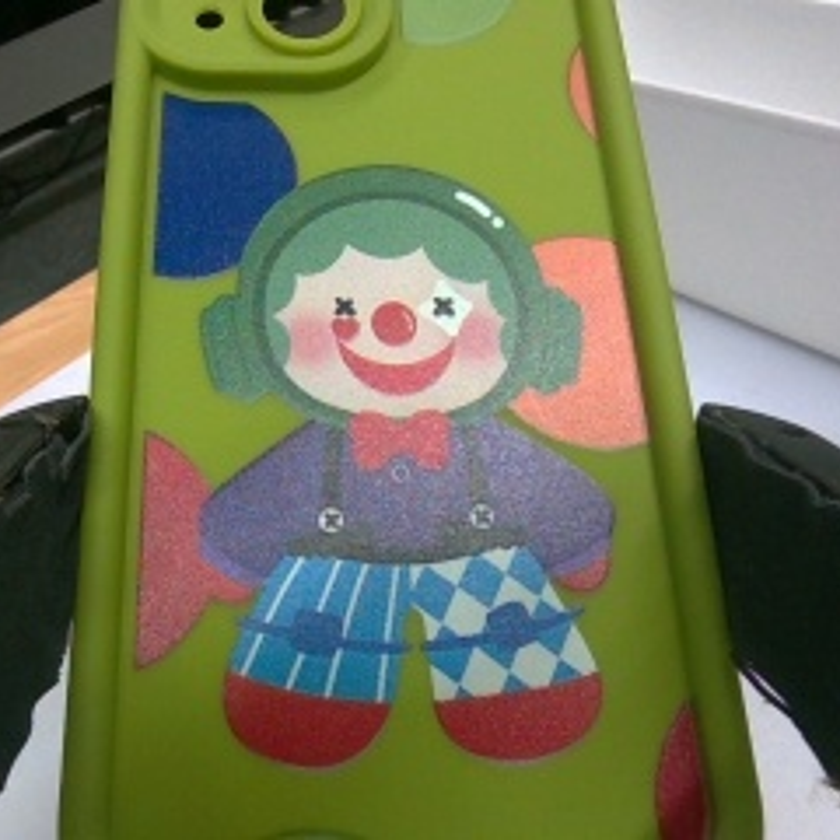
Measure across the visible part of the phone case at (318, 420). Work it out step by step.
Actual size ~ 6.7 cm
Edge pixels: (96, 420), (687, 420)
Size in the image = 687 - 96 = 591 px
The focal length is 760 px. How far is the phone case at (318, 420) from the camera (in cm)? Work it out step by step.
Depth = focal length * actual size / size in the image = 760 * 6.7 / 591 = 8.6 cm
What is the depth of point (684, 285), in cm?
32.7
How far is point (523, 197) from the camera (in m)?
0.096
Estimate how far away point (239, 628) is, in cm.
8.0
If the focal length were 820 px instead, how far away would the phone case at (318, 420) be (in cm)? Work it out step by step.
Depth = focal length * actual size / size in the image = 820 * 6.7 / 591 = 9.3 cm
